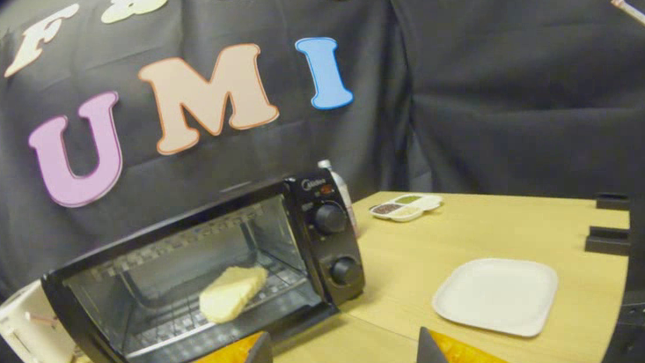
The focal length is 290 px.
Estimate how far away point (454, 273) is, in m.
0.347
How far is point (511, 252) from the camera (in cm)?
37.2
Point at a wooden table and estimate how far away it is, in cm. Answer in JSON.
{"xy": [480, 231], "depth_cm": 47.1}
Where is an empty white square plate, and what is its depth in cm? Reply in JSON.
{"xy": [497, 294], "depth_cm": 28.7}
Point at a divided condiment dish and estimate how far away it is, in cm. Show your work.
Location: (405, 206)
Edge pixels: (370, 207), (436, 207)
Size in pixels = 436 − 370 = 66 px
True size ≈ 16.2 cm
Depth = focal length × true size ÷ size in pixels = 290 × 16.2 ÷ 66 = 71.2 cm
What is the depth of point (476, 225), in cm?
49.5
